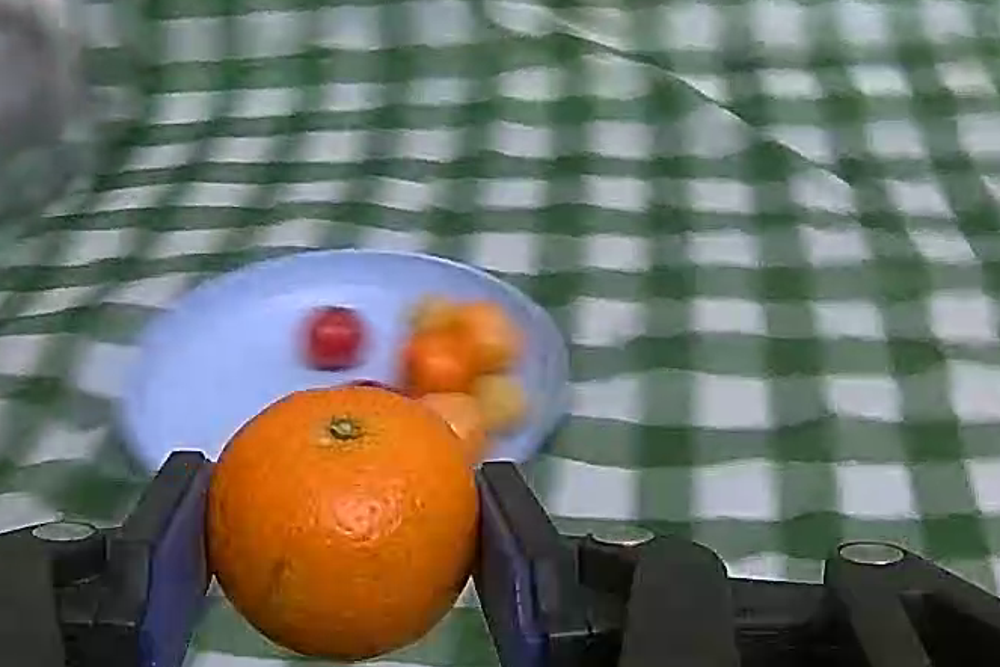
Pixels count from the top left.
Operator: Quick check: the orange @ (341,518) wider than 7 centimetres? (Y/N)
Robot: N
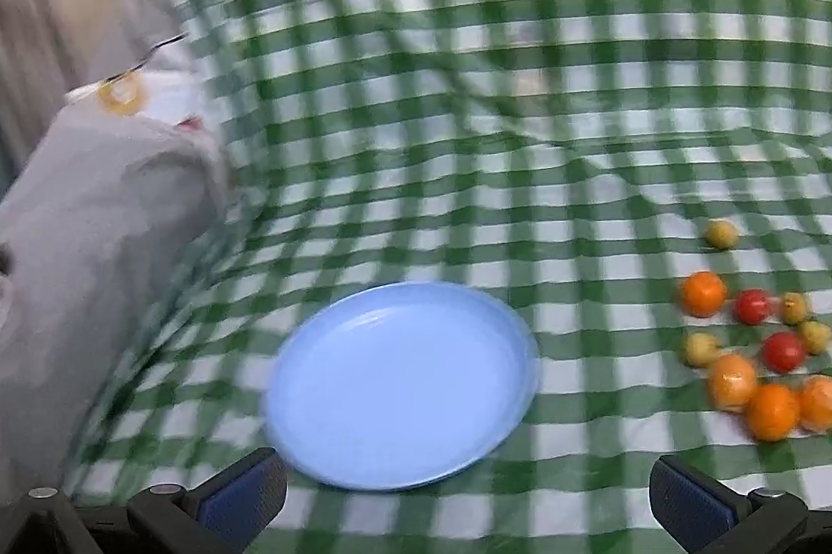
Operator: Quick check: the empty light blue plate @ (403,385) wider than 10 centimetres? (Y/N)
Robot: Y
